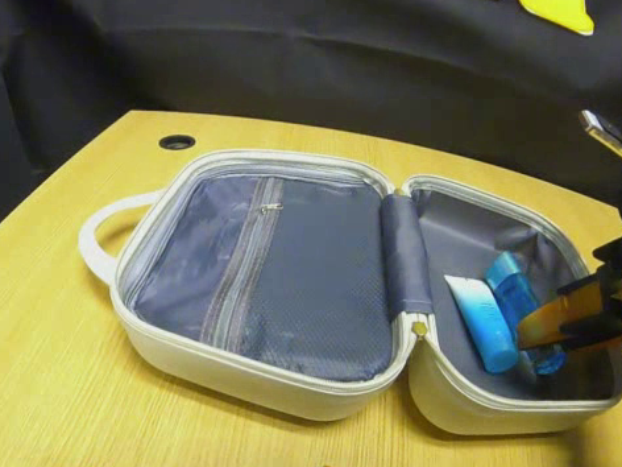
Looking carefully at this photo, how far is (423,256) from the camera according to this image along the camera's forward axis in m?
0.32

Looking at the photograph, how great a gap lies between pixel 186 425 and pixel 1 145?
2.202 feet

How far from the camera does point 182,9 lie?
21.85 inches

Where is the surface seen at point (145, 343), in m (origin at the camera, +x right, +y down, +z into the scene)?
(-0.098, 0.074, 0.227)

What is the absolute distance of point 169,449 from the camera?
0.21 m

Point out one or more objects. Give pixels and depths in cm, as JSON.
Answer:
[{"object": "pale wooden table", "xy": [9, 379], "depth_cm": 21.7}, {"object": "small white hard-shell suitcase", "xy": [247, 372], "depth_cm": 21.7}]

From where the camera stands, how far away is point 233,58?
2.010 ft

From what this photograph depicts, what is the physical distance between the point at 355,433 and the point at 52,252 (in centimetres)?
31.6

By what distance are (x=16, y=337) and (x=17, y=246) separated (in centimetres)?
13.0

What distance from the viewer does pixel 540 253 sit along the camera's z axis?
1.426 feet

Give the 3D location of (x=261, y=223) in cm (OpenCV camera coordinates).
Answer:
(-4.1, -1.0, 35.5)

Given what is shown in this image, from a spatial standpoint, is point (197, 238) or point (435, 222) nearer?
point (197, 238)

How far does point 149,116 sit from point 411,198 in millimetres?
477

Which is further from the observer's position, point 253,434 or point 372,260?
point 372,260

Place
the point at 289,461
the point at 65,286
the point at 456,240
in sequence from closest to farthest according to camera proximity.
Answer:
1. the point at 289,461
2. the point at 65,286
3. the point at 456,240

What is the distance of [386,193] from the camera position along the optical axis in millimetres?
412

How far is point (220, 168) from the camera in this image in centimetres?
40.8

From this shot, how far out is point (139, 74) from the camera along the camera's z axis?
2.055 feet
